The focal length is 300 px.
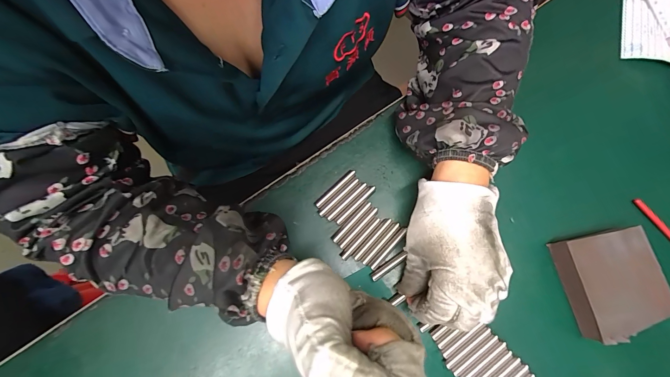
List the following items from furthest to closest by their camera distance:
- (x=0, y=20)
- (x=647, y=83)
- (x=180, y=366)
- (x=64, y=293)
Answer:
(x=64, y=293) > (x=647, y=83) > (x=180, y=366) > (x=0, y=20)

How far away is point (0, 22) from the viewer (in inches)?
5.40

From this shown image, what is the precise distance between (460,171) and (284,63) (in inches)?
5.92

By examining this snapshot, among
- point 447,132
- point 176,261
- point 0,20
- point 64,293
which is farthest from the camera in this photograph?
point 64,293

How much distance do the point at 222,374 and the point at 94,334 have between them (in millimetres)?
111

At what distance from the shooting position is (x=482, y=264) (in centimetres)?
21.0

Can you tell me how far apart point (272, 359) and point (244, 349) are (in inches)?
0.98

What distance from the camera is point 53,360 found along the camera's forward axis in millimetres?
247

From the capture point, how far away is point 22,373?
246mm

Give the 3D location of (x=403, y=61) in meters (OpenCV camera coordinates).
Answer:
(0.232, -0.431, 1.019)

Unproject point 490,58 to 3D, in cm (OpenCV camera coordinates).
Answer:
(12.3, -10.3, 23.8)

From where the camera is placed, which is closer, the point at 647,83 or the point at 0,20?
the point at 0,20

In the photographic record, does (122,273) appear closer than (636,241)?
Yes

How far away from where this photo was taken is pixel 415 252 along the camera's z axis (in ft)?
0.769

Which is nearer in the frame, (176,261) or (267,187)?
(176,261)

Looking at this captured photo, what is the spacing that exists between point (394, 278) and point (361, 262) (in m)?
0.033

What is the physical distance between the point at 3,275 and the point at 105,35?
611mm

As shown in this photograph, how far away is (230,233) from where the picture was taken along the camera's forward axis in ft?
0.601

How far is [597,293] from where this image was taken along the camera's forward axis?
0.244 m

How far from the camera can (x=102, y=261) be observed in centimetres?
19.0

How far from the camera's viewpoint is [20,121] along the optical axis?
0.535ft

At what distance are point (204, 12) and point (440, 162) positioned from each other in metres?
0.192

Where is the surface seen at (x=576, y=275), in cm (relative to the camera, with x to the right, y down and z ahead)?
(20.2, 7.3, 25.2)
